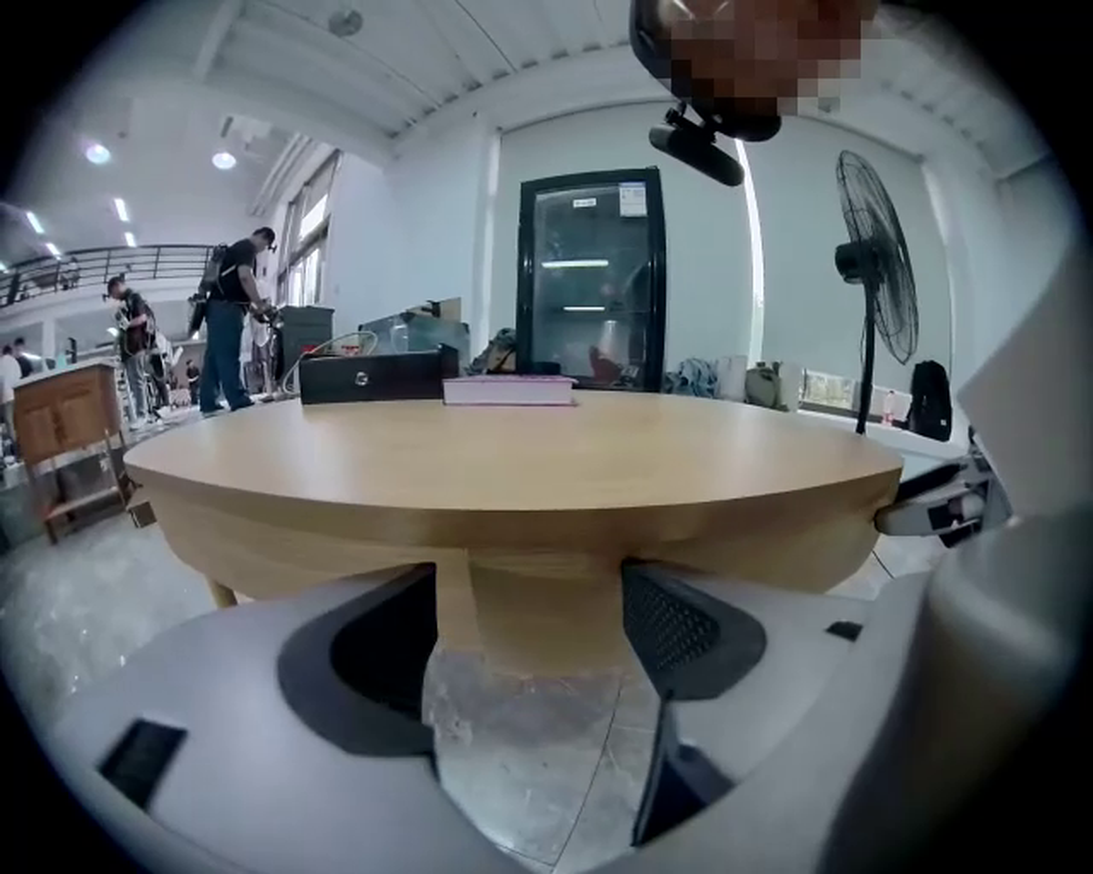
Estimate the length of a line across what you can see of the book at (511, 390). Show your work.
Actual size ≈ 15.5 cm
Edges: (443, 390), (572, 390)
Apparent size = 572 - 443 = 129 px
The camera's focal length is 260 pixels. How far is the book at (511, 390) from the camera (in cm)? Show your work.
Depth = focal length * actual size / apparent size = 260 * 15.5 / 129 = 31.2 cm
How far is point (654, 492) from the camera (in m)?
0.089
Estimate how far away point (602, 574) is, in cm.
7.9
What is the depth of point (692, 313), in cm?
132.0
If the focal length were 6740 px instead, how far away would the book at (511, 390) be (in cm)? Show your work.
Depth = focal length * actual size / apparent size = 6740 * 15.5 / 129 = 809.8 cm
